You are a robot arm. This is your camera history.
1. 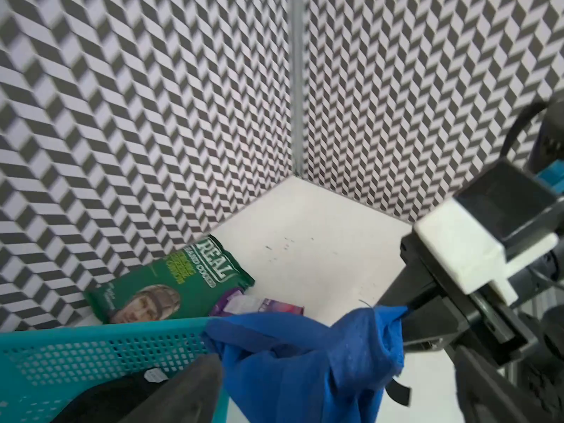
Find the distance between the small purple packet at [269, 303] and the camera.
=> 45.7 cm.
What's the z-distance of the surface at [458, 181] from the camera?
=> 56.8 cm.
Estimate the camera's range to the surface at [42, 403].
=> 39.8 cm.
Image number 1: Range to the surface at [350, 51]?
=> 61.1 cm.
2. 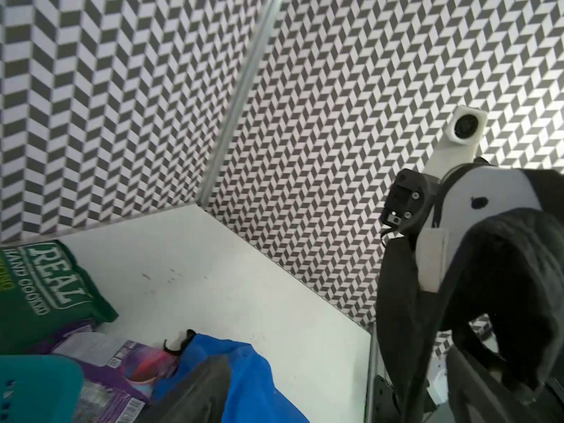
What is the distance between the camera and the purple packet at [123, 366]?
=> 36.3 cm.
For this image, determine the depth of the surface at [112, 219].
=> 63.2 cm.
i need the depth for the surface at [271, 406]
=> 36.6 cm.
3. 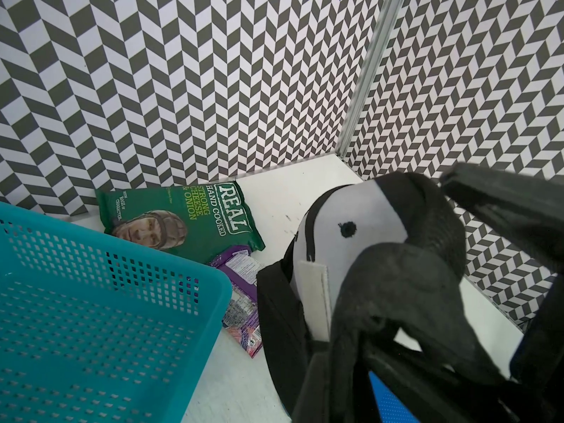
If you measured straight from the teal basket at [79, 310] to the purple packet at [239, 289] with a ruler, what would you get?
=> 22.9 cm.
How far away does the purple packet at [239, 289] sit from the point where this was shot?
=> 40.9 cm.
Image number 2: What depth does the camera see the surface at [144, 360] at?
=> 38.0 cm.
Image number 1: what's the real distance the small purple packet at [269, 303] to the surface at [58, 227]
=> 37.8 cm.
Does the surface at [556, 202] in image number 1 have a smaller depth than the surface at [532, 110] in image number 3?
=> Yes.
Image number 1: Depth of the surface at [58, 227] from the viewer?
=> 45.5 cm.
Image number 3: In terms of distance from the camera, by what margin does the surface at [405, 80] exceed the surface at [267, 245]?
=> 8.0 cm.
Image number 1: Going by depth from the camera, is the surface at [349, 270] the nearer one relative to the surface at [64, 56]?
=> No.
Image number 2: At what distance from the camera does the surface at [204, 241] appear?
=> 73.7 cm.
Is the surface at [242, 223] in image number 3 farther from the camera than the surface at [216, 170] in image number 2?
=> No.
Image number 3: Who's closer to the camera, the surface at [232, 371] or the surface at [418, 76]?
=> The surface at [232, 371].
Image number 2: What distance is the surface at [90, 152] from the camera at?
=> 51.5 cm.
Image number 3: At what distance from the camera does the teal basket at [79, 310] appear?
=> 38.8 cm.
